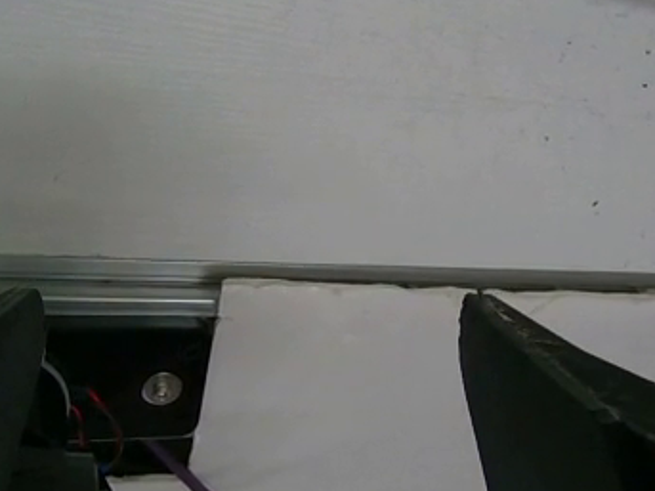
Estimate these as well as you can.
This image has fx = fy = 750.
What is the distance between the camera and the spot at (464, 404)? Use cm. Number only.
45.2
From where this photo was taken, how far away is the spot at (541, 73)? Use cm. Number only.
36.2
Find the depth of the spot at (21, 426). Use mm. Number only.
136
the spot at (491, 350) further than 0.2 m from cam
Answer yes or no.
no
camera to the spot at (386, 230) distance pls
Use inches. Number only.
14.9
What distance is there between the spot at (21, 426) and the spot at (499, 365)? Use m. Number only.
0.086
